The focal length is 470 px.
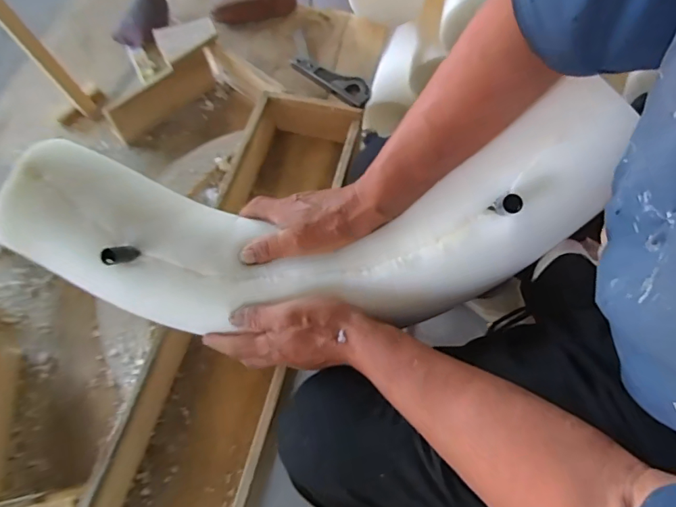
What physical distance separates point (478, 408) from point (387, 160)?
0.216m

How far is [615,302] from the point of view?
302mm

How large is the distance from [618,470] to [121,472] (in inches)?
18.59

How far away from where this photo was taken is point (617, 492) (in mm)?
284

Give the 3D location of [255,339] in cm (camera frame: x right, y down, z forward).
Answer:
(-7.7, 8.1, 45.0)

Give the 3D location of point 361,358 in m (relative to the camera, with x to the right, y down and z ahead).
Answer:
(0.021, 0.088, 0.399)

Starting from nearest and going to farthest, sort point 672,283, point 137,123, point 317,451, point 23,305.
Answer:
point 672,283, point 317,451, point 23,305, point 137,123

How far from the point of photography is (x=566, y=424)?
1.084ft

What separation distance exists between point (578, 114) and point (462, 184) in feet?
0.354

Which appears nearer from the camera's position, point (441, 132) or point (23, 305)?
point (441, 132)

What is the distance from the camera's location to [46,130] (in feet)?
2.442

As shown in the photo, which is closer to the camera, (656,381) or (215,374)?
(656,381)

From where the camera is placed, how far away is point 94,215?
46.1 cm

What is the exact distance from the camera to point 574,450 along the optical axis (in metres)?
0.310

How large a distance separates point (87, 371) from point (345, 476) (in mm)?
372

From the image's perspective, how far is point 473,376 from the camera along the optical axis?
37.5 cm

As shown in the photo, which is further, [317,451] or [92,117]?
[92,117]

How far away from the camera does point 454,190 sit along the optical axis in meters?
0.421

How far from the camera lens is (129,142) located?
731 millimetres

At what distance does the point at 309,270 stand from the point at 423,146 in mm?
157

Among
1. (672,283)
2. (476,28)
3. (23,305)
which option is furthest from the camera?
(23,305)

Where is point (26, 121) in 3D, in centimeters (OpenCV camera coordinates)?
(-47.8, -20.4, 72.4)

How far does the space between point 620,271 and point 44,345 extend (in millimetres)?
645
